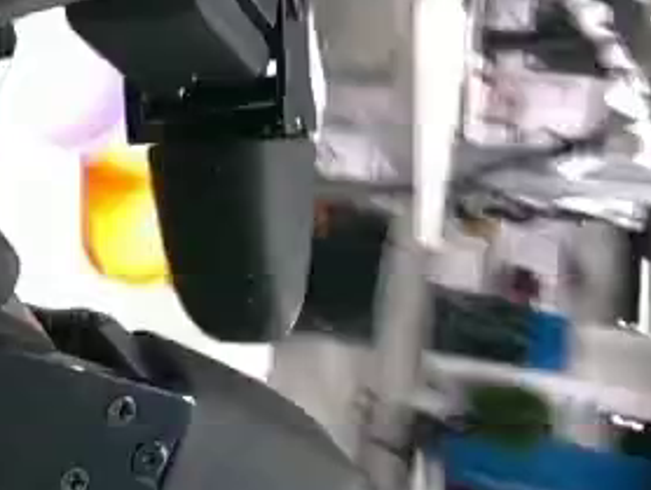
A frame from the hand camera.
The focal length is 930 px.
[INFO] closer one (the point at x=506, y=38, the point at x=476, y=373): the point at x=506, y=38
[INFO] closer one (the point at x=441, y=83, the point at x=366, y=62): the point at x=366, y=62
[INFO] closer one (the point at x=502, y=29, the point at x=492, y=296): the point at x=502, y=29
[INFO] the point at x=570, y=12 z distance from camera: 2.18 m
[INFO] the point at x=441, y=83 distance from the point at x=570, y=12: 0.77 m
